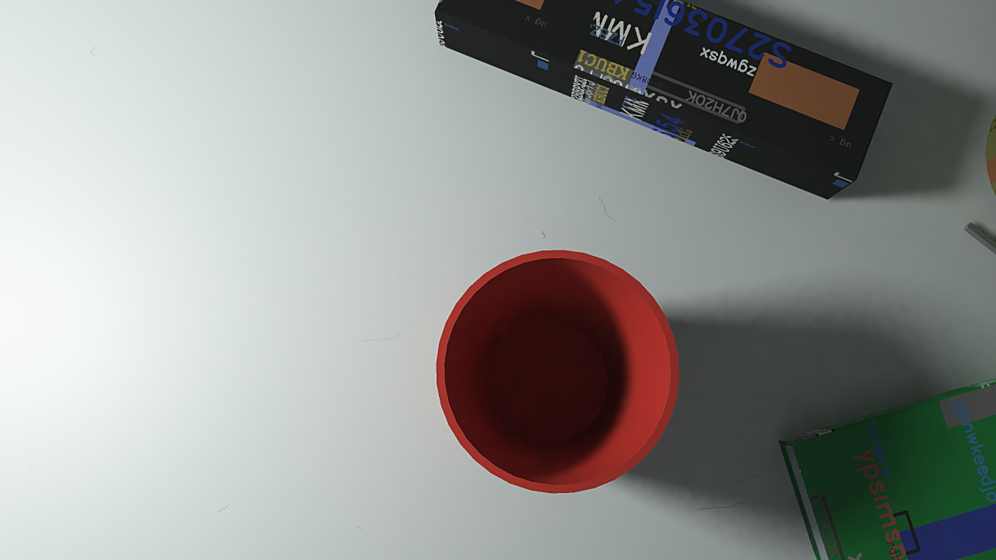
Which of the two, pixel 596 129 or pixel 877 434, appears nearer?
pixel 877 434

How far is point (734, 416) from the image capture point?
0.472 m

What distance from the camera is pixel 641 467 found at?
0.469 metres

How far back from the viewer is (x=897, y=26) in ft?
1.631

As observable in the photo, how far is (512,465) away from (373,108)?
7.57 inches

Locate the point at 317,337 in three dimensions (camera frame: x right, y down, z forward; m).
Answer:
(-0.082, 0.026, 0.477)

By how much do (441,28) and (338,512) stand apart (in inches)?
8.73

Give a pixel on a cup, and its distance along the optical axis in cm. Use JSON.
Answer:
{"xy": [557, 371], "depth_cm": 47.1}

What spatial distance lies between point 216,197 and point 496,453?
0.189m

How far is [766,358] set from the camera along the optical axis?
47.5 cm

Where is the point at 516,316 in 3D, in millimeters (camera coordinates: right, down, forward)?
(8, 16, 454)

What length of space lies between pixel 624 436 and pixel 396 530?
0.404 ft

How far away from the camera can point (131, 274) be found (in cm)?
48.1

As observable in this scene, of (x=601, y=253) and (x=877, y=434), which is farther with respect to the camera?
(x=601, y=253)

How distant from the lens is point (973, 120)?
491 millimetres

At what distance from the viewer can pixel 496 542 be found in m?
0.464

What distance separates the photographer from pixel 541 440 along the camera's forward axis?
1.530ft
